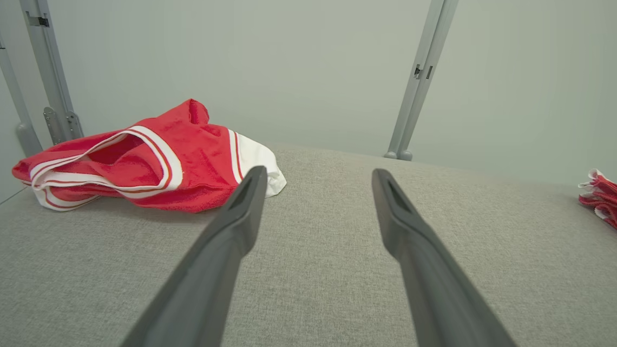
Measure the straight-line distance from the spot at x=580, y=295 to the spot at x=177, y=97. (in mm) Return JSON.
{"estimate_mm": 862}
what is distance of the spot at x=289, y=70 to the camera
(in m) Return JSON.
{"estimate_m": 0.680}
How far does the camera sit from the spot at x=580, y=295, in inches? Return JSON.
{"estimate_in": 9.8}
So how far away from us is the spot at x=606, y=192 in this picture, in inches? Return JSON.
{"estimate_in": 15.0}
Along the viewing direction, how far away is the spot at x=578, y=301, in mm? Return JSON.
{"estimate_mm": 244}
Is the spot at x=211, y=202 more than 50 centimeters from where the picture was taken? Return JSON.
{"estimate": false}
